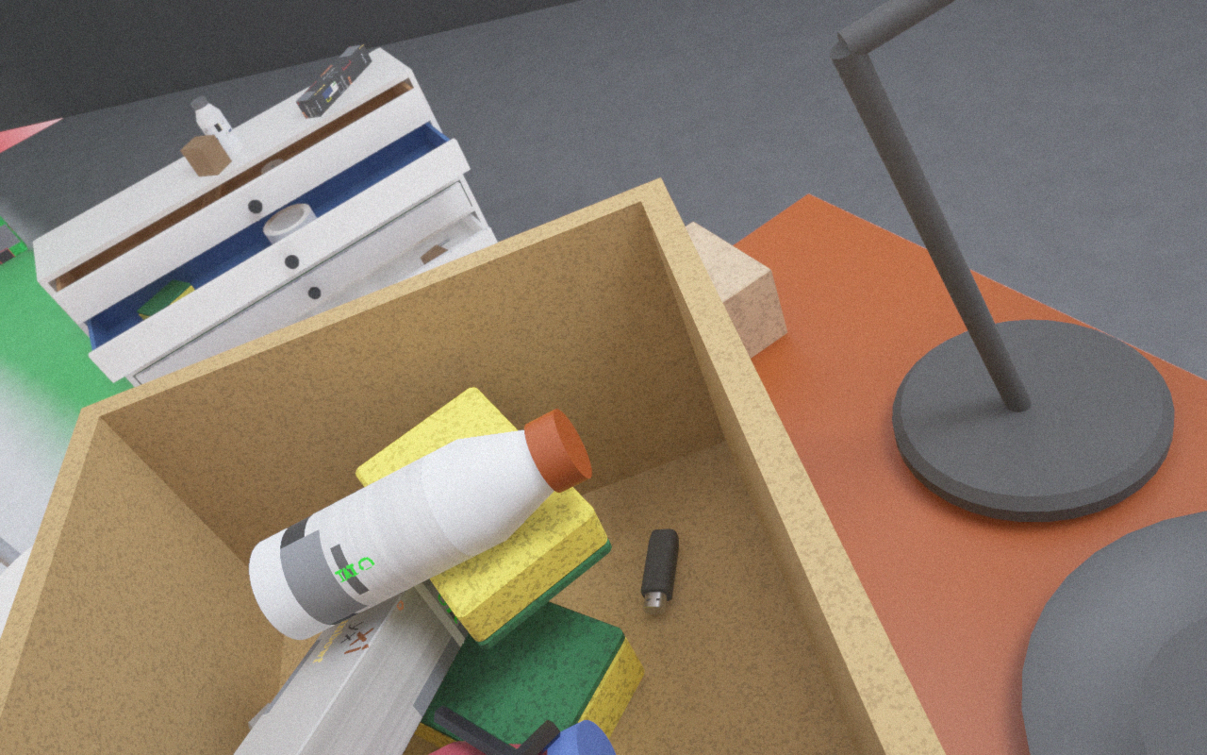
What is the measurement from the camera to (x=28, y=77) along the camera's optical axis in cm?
390.3

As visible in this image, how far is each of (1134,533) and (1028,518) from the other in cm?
4.4

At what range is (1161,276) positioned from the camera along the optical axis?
1493 mm

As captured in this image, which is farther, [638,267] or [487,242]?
[487,242]

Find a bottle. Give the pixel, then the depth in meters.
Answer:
[413,525], 0.360 meters

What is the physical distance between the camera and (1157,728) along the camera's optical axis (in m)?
0.365

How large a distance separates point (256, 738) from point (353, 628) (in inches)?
2.24

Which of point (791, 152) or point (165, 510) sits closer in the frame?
point (165, 510)

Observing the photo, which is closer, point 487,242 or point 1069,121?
point 1069,121

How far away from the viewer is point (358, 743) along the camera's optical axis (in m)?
0.360

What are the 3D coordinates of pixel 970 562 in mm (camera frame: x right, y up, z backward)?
(171, -86, -443)

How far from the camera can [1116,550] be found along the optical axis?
41.0cm

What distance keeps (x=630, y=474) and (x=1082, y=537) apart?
231 millimetres

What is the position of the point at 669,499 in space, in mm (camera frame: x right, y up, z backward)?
(36, -67, -524)

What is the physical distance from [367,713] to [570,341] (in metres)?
0.197

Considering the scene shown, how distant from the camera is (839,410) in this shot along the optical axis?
53.4 cm

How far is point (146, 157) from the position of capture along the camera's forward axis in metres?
3.355

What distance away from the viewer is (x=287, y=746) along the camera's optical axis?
34.4cm
